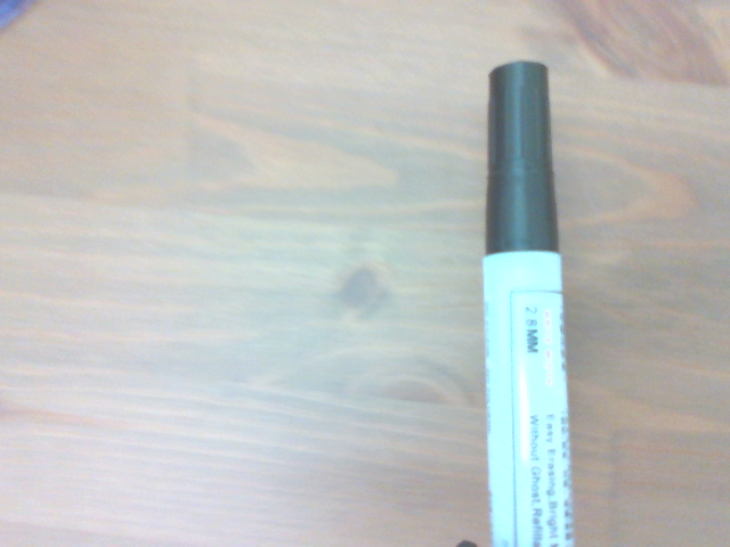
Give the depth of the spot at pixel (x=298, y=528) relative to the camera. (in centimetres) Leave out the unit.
18.6
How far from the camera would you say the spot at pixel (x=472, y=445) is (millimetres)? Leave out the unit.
184
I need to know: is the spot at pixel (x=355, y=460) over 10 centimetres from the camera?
Yes.
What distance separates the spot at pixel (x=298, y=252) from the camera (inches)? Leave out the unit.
7.4
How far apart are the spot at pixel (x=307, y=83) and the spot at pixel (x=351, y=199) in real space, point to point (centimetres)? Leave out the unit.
3.4
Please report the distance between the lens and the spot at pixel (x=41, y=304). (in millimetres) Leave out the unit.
191
